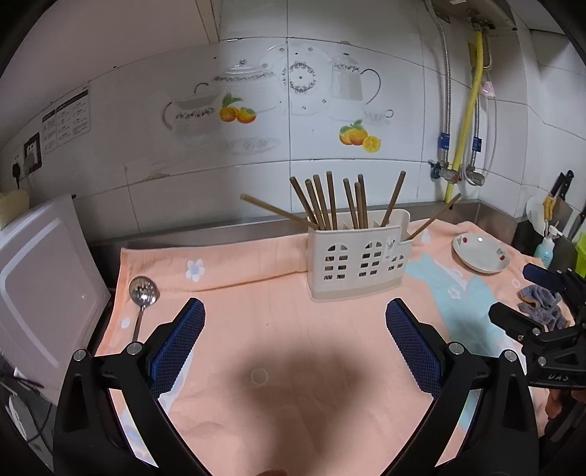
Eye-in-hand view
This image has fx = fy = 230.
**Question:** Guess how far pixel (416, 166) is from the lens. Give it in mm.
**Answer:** Around 475 mm.

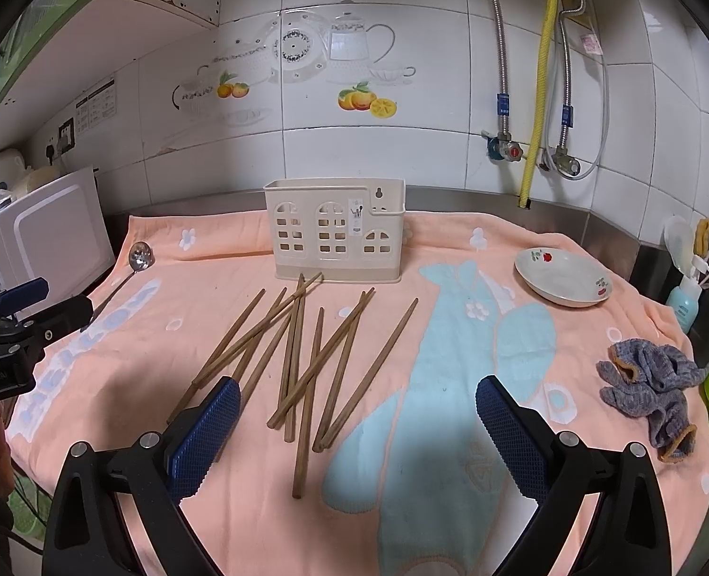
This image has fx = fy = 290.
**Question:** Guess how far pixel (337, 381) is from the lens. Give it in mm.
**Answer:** Around 265 mm.

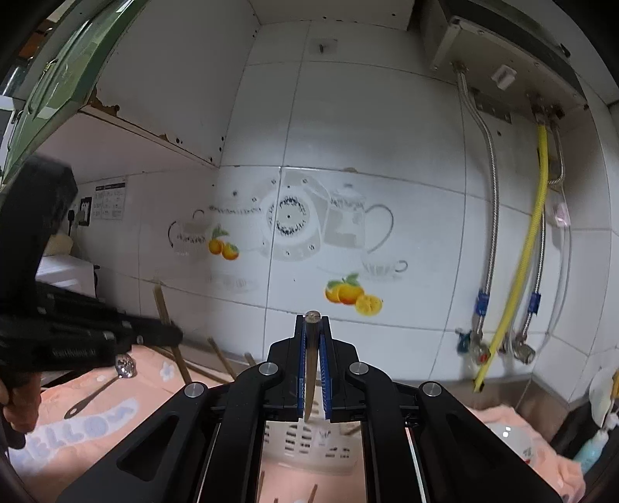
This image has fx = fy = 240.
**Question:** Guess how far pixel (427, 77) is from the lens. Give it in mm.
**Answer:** Around 323 mm.

